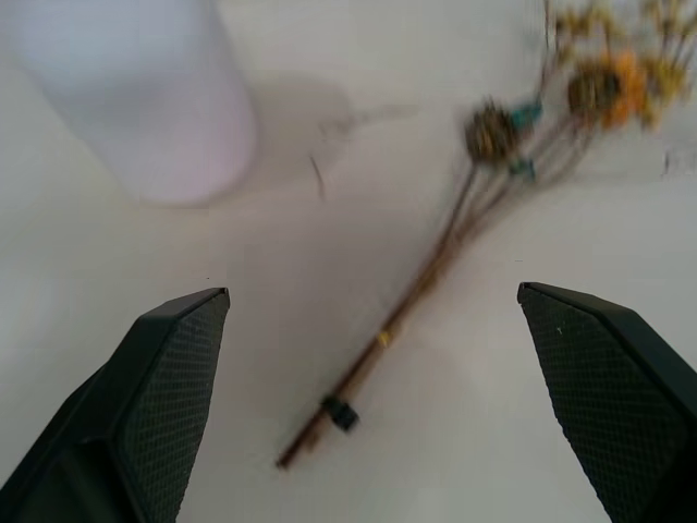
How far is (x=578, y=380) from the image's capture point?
0.079m

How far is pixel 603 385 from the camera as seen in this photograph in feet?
0.235

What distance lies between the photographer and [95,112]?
0.148 metres

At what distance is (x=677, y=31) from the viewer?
0.734 feet

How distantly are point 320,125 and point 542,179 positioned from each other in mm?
112

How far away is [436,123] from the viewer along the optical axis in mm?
219

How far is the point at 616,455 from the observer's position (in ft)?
0.224

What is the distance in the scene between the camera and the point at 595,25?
21.6 centimetres

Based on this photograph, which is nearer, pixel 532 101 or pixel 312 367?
pixel 312 367

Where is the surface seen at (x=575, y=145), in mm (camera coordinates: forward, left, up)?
(210, -115, 56)

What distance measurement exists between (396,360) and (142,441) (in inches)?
4.62

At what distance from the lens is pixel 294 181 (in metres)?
0.208

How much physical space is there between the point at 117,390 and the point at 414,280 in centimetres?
13.7

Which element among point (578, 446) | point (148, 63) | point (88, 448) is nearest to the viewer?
point (88, 448)

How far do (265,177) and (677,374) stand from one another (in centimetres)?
18.0

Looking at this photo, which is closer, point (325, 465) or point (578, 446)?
point (578, 446)

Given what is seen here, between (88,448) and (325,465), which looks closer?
(88,448)

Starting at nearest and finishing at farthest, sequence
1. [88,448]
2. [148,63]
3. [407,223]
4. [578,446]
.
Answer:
1. [88,448]
2. [578,446]
3. [148,63]
4. [407,223]

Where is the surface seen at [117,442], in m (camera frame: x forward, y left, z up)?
(0.056, 0.029, -0.024)

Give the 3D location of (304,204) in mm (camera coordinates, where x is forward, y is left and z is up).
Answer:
(202, 18, 26)

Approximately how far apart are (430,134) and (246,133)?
0.297ft

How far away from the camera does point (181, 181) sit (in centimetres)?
18.6

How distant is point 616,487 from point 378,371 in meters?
0.102
